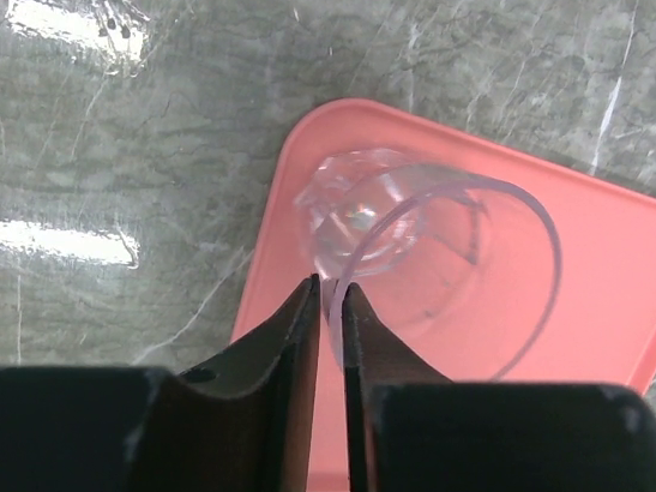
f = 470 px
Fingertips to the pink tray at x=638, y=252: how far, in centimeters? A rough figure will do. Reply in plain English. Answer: It measures 25 centimeters.
